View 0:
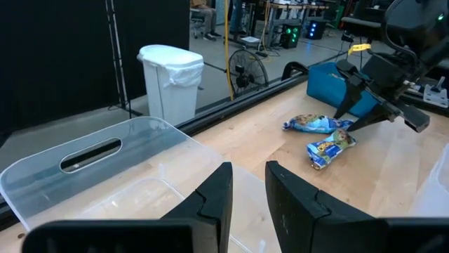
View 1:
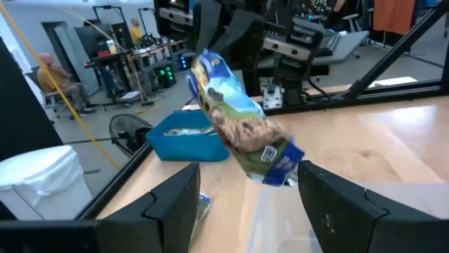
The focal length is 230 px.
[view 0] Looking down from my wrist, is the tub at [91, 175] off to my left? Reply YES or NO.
YES
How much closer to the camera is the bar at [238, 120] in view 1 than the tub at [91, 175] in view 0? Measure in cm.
12.0 centimetres
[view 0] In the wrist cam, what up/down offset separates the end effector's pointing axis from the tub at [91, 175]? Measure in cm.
down by 7.6 centimetres
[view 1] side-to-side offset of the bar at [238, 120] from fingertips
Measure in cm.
left by 0.3 centimetres
